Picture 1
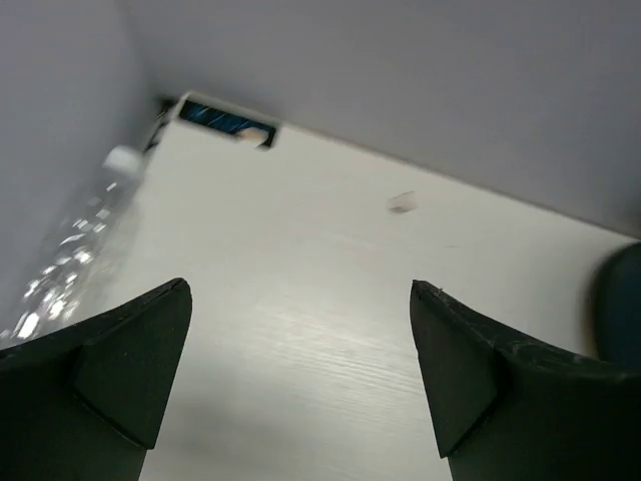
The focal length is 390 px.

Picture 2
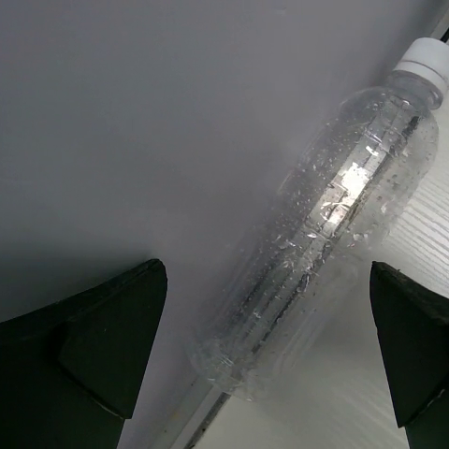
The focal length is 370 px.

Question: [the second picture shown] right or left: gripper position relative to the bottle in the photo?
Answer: left

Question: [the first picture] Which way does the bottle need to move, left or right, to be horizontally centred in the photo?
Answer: right

